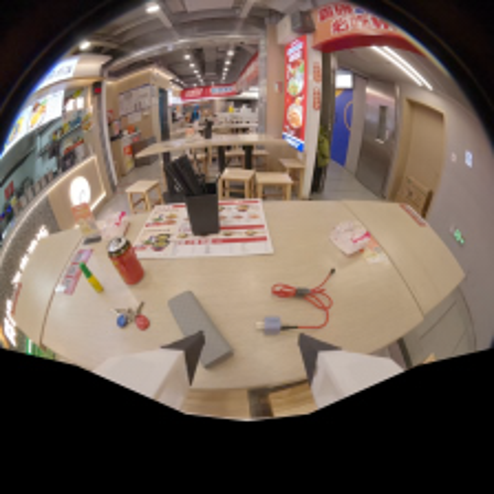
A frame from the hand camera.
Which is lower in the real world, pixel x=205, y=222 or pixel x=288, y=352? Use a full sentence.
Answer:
Of pixel x=205, y=222 and pixel x=288, y=352, pixel x=288, y=352 is lower.
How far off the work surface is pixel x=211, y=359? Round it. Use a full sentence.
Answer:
Relative to the work surface, the height of pixel x=211, y=359 is 3 cm.
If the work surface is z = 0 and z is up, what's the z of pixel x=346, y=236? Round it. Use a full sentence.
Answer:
Relative to the work surface, the height of pixel x=346, y=236 is 4 cm.
